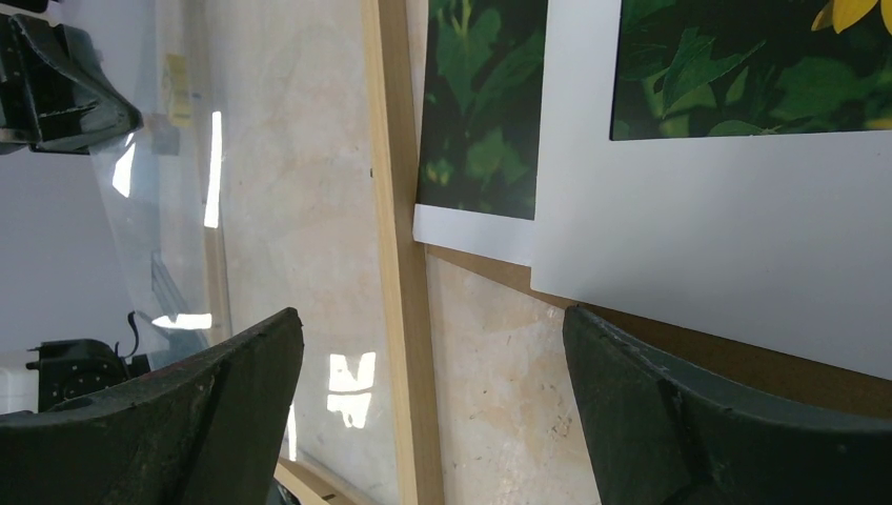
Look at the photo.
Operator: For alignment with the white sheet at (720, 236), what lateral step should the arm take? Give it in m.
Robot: right: 0.074 m
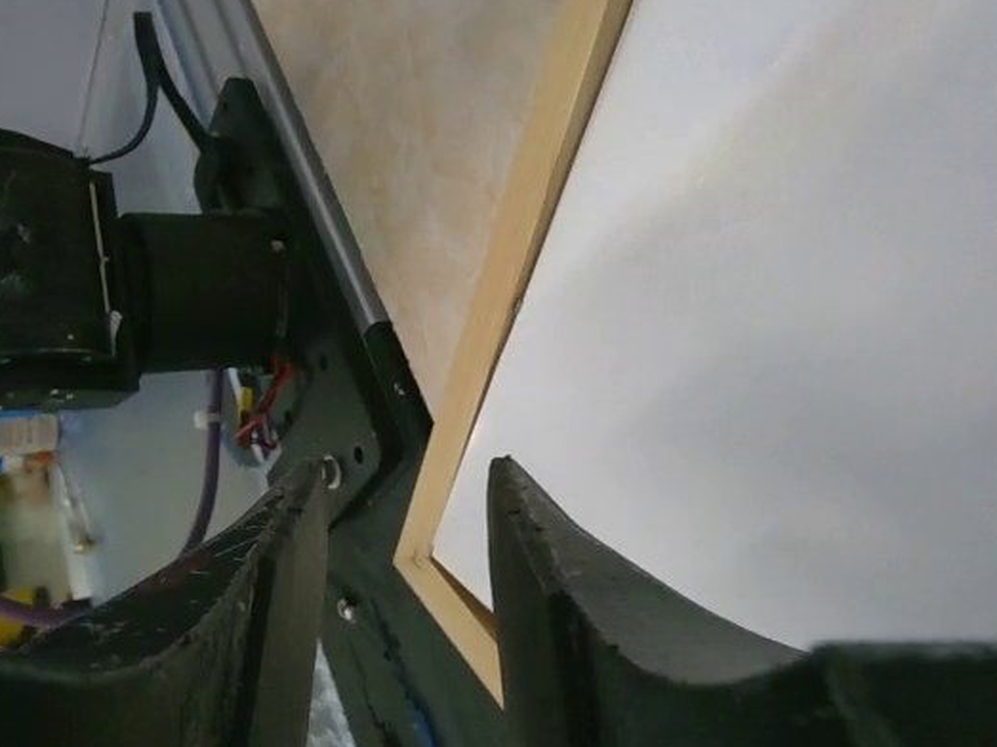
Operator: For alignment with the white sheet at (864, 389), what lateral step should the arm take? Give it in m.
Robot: right: 0.086 m
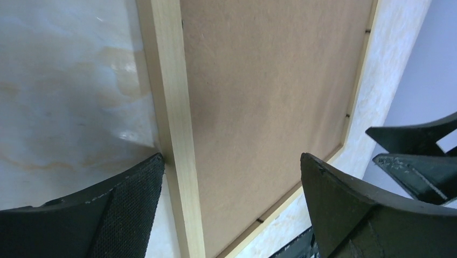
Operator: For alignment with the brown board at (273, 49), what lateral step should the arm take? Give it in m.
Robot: right: 0.035 m
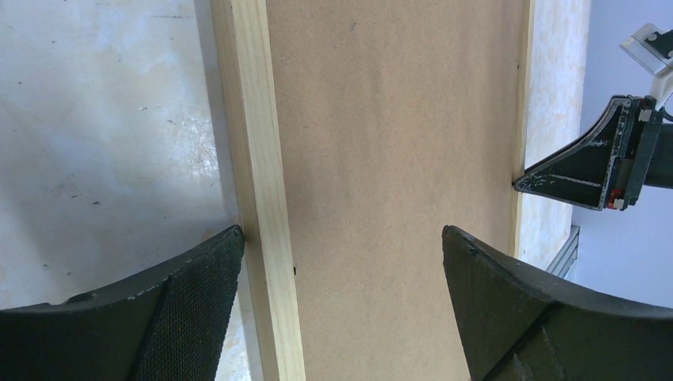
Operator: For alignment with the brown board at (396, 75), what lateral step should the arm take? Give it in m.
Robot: right: 0.033 m
